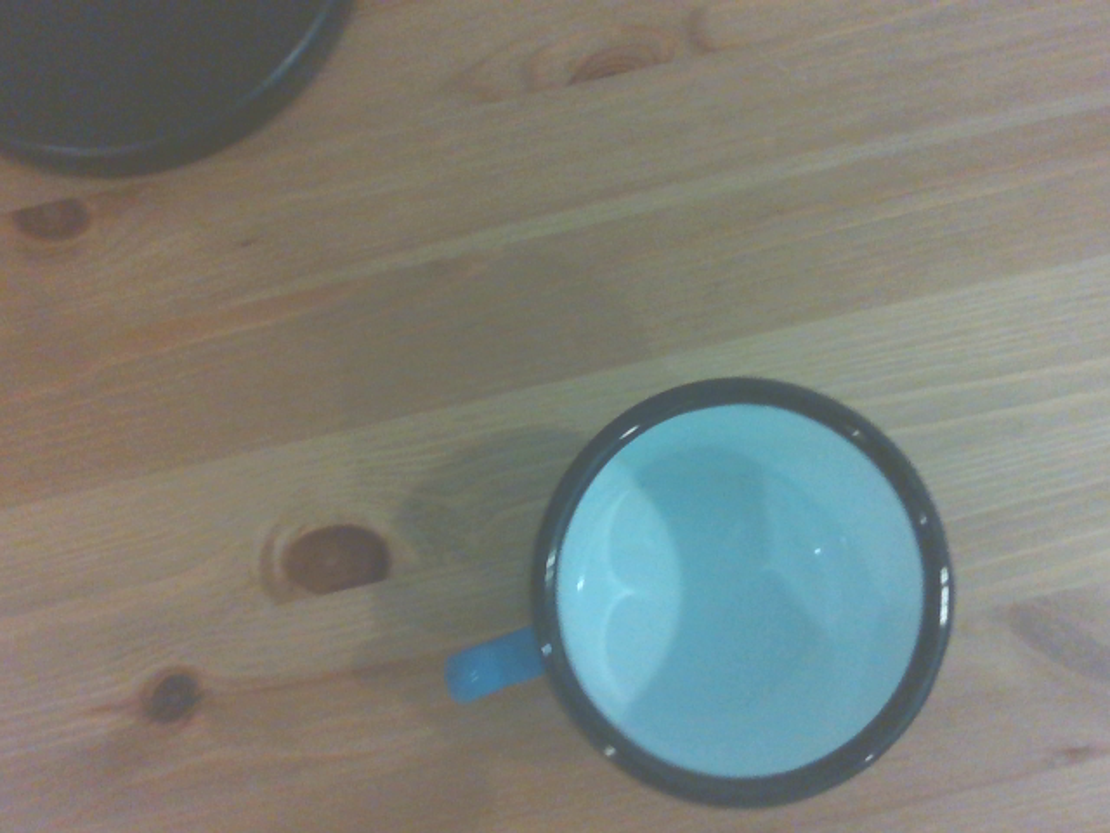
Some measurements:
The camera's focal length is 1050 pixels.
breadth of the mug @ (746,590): 8.9 centimetres
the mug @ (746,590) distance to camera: 30.2 centimetres
